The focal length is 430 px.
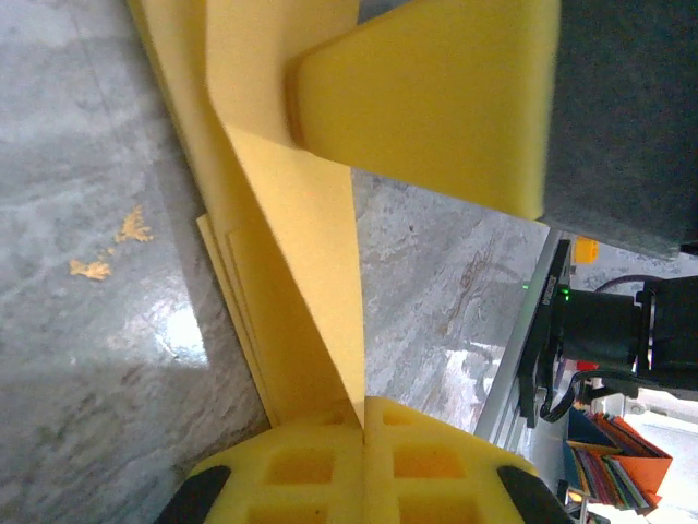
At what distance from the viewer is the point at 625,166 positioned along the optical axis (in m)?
0.062

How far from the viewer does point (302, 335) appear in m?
0.078

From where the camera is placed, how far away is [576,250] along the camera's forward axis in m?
0.535

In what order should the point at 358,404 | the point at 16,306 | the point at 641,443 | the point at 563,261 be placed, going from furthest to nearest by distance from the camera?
the point at 641,443, the point at 563,261, the point at 358,404, the point at 16,306

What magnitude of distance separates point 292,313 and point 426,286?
0.253 feet

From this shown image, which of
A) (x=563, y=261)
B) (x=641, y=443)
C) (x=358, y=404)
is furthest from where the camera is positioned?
(x=641, y=443)

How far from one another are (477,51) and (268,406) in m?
0.068

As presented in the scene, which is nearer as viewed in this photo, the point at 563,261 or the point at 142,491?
the point at 142,491

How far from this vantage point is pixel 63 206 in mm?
49

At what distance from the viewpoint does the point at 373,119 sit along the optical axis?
0.064m

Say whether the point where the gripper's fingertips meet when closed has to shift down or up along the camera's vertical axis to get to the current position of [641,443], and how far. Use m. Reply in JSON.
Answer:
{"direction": "down", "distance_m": 0.224}

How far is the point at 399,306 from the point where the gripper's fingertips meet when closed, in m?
0.043

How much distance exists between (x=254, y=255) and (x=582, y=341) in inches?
13.84

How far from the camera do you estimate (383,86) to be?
62mm

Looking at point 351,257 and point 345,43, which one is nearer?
point 345,43

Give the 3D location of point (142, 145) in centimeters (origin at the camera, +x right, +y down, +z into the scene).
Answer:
(-2.8, -1.6, 5.6)

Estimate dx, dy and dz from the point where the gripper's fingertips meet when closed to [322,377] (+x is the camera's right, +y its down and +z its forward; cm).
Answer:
(-0.8, -1.3, -1.0)

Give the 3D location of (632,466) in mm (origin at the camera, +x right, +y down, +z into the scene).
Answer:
(393, 289, 599)

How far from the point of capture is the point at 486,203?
0.062 m

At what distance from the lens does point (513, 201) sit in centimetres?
6.1

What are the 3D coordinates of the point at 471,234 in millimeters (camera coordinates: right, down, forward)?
(50, -12, 182)

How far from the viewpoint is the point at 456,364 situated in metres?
0.179

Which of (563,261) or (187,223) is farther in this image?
(563,261)

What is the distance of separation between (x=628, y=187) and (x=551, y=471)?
0.595m

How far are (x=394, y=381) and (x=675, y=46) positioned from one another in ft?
0.335

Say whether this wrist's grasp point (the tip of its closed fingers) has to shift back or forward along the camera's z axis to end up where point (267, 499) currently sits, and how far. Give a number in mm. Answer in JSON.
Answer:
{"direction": "back", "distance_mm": 35}
